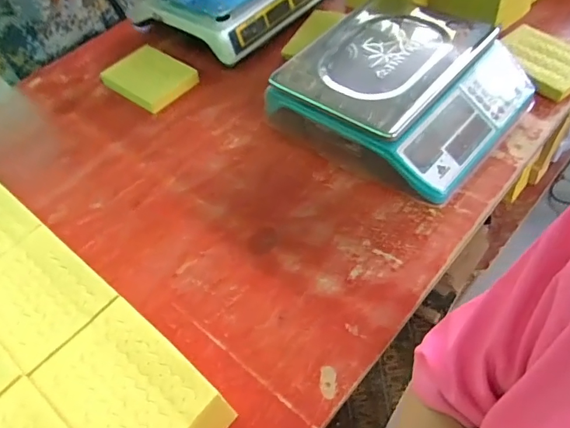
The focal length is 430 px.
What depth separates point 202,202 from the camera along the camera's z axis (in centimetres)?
67.9

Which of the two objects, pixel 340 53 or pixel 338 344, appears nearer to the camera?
pixel 338 344

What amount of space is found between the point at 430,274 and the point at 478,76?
32.5 centimetres

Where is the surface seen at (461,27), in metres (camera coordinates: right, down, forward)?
(0.282, -0.290, 0.722)

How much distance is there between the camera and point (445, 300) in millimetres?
1082

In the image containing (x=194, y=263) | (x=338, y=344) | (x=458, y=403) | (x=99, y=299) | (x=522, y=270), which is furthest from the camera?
(x=194, y=263)

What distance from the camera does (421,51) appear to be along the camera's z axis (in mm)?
692

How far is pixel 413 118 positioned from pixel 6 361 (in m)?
0.561

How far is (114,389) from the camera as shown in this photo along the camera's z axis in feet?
1.335

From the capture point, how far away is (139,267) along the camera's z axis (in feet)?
2.023

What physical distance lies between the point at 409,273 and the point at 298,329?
167 millimetres

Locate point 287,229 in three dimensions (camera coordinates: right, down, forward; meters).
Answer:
(0.004, 0.025, 0.631)

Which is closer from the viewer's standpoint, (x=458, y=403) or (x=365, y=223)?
(x=458, y=403)

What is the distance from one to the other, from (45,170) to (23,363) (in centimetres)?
41.4

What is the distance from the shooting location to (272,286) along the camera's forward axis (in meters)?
0.580

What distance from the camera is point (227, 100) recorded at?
82.2 centimetres

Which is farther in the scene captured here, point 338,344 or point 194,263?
point 194,263

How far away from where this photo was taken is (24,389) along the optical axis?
41.0cm

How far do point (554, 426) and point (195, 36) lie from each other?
850 mm

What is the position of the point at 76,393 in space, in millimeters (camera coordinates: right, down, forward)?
(-201, 174, 406)

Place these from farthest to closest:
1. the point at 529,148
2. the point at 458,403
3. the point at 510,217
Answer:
the point at 510,217
the point at 529,148
the point at 458,403

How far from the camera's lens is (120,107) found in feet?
2.838

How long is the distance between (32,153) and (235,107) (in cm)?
35.6
